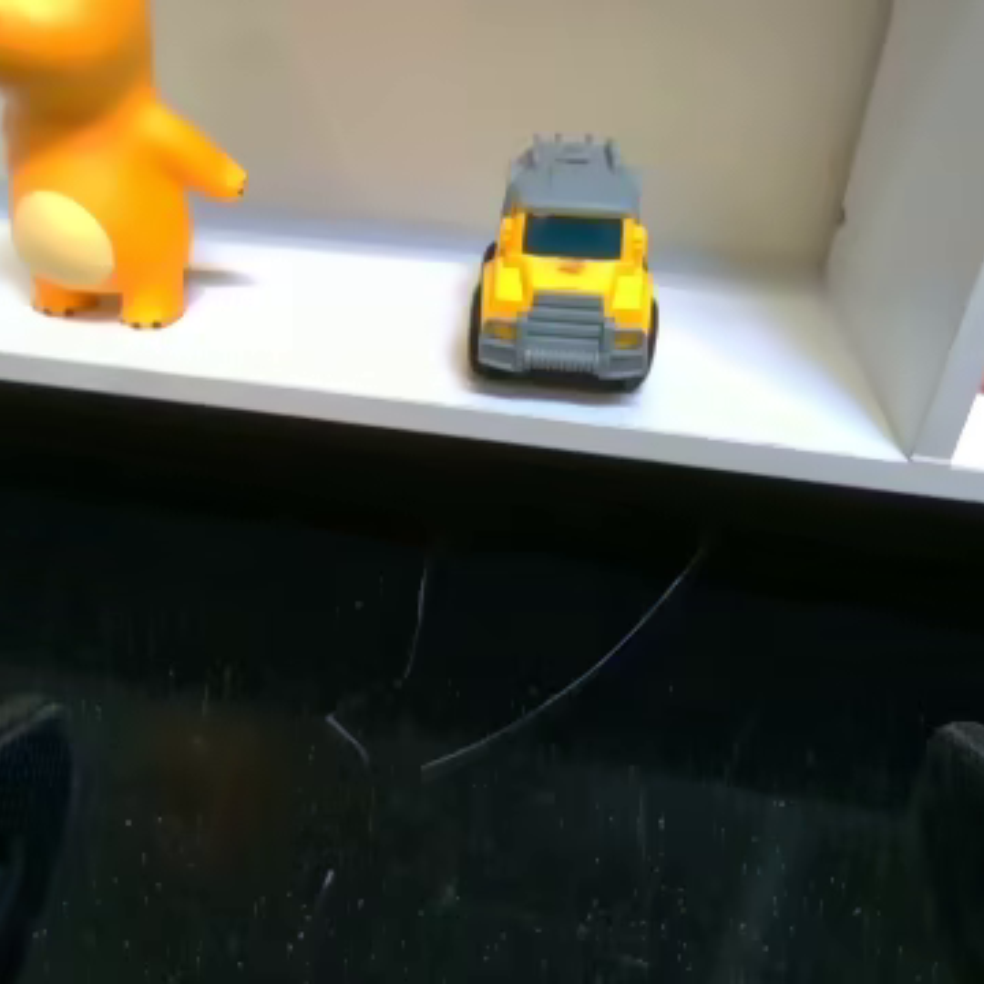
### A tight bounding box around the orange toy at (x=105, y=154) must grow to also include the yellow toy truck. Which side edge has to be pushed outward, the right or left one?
right

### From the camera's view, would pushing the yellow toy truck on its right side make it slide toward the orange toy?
yes

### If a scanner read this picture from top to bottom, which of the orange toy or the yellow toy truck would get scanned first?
the orange toy

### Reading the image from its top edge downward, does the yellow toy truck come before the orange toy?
no

